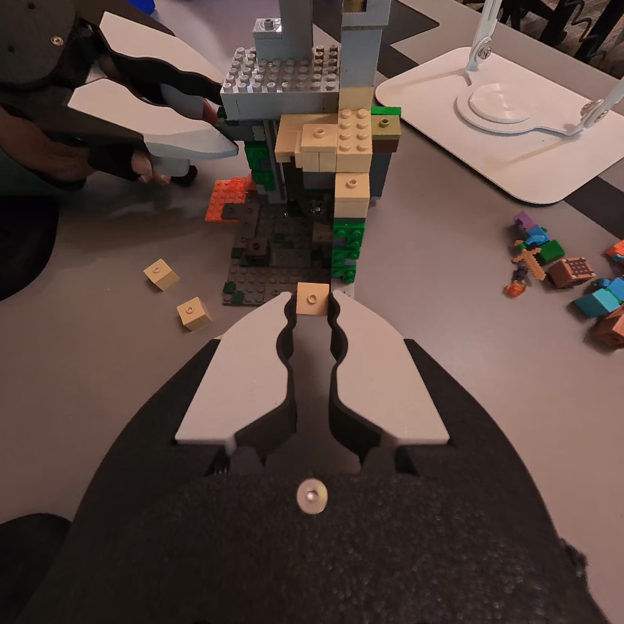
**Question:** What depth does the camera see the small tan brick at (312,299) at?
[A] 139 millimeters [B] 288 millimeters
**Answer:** A

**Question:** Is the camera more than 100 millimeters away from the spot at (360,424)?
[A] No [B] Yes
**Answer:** A

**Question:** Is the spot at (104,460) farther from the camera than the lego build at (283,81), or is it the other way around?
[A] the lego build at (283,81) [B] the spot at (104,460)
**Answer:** A

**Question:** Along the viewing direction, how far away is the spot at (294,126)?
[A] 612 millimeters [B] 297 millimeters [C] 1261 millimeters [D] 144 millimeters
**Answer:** D

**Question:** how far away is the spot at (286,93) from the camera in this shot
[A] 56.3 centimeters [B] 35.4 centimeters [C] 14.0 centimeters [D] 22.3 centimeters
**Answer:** C

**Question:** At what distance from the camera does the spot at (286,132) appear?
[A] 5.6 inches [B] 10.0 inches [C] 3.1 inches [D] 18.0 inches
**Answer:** A

